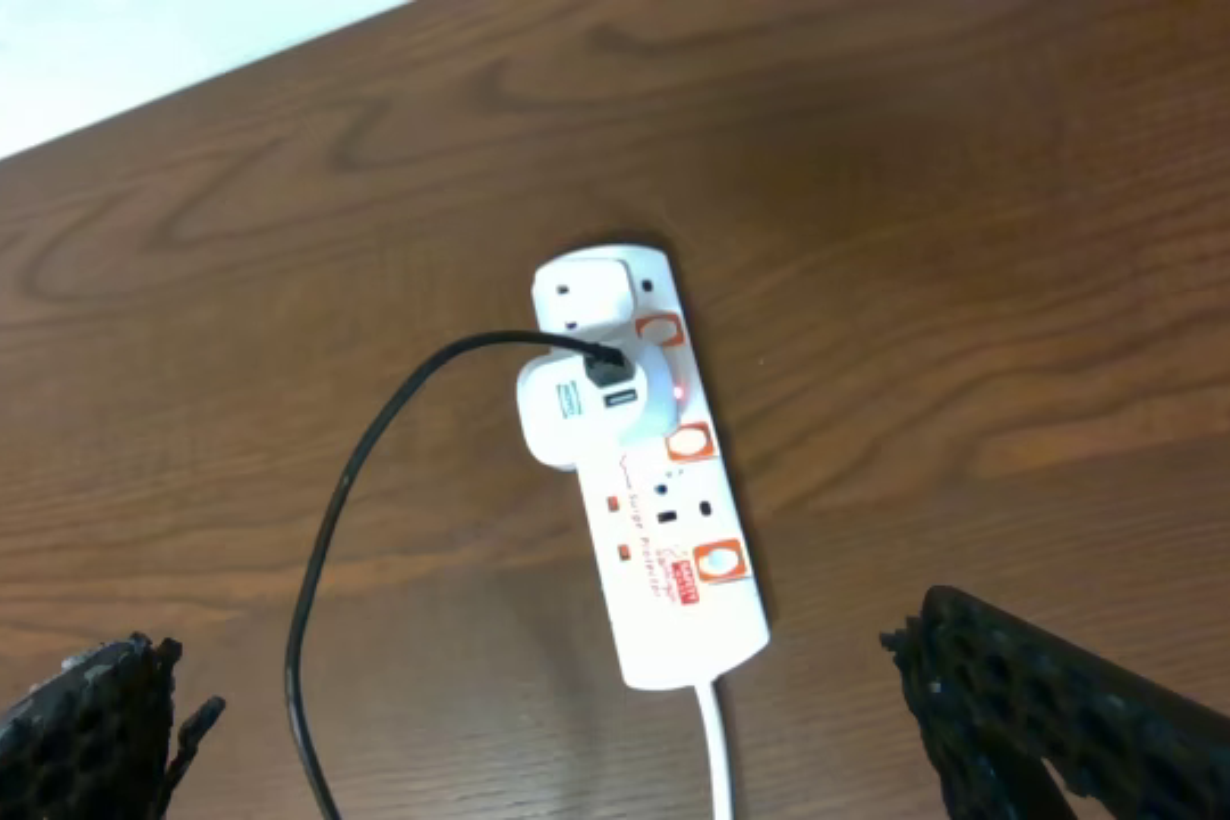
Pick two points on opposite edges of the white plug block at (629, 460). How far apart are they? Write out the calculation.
Real size ≈ 20.7 cm
Edge pixels: (570, 253), (693, 685)
Apparent size = √((693 - 570)² + (685 - 253)²) = 449 px
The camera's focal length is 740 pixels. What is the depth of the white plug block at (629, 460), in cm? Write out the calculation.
Distance from the camera = focal length · real size / apparent size = 740 · 20.7 / 449 = 34.1 cm
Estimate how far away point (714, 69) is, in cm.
39.9
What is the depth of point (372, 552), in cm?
39.3
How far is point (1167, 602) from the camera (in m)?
0.300
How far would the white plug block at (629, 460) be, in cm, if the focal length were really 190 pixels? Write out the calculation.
Distance from the camera = focal length · real size / apparent size = 190 · 20.7 / 449 = 8.8 cm
